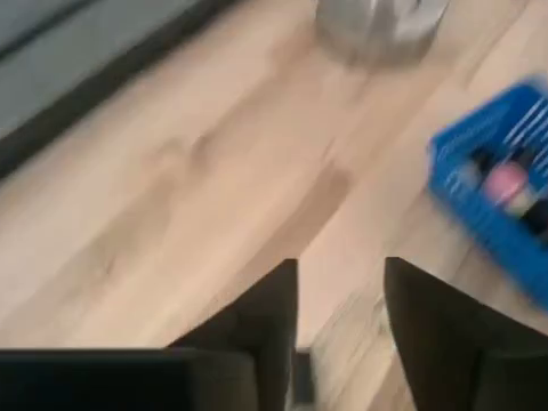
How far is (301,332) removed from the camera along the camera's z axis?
25.5 cm

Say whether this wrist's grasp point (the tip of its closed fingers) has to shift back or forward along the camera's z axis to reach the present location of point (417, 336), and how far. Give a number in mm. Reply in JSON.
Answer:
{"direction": "back", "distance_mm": 30}

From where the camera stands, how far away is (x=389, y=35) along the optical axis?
1.069 feet

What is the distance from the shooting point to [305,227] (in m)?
0.29

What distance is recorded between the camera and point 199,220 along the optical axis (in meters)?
0.29

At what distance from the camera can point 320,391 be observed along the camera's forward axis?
0.782 feet

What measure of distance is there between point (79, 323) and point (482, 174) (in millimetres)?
319

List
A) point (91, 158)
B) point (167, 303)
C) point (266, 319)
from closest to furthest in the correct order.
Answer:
point (266, 319)
point (167, 303)
point (91, 158)

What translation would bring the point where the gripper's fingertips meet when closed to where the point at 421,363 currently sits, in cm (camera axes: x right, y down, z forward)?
(1.0, 1.4, -3.2)

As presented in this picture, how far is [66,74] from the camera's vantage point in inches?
14.03

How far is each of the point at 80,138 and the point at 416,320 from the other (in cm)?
33.3

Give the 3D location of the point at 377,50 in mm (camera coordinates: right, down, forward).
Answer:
(97, -144, 336)

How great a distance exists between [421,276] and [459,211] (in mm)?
208

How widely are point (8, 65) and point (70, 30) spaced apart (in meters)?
0.06

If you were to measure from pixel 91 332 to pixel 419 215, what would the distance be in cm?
25.3

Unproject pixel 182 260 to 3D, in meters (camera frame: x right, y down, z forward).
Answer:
(-0.067, 0.041, 0.281)

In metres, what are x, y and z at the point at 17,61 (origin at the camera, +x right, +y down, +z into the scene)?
(-0.236, -0.134, 0.368)

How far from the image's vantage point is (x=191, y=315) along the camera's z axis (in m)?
0.26

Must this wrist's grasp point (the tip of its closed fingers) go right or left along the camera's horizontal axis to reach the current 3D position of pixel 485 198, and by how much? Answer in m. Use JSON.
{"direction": "right", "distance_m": 0.117}

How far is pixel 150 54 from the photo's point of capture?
0.37m

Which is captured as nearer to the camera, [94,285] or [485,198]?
[485,198]

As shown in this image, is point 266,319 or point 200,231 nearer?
point 266,319

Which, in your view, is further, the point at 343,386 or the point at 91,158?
the point at 91,158

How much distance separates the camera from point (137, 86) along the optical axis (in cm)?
35.7

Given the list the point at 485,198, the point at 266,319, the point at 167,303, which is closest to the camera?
the point at 266,319

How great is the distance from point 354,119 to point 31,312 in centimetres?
29.0

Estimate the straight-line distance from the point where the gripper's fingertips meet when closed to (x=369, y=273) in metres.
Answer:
0.17
